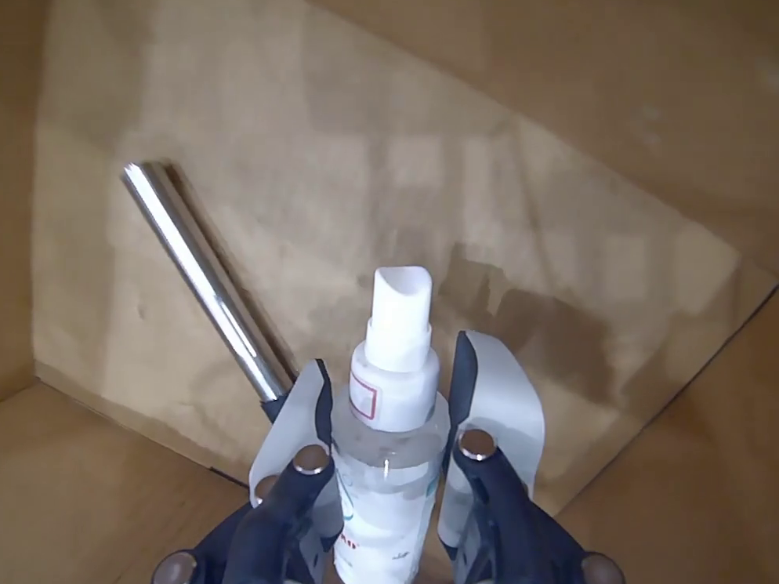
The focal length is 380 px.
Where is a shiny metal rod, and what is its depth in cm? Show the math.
Location: (198, 277)
Opposite edges: (191, 288), (224, 268)
Apparent size = sqrt((224 - 191)^2 + (288 - 268)^2) = 39 px
True size: about 1.5 cm
Depth = focal length * true size / apparent size = 380 * 1.5 / 39 = 14.6 cm
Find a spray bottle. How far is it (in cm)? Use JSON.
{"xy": [389, 435], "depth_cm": 10.4}
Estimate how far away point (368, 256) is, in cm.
15.0
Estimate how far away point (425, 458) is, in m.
0.103
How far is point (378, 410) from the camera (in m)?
0.099
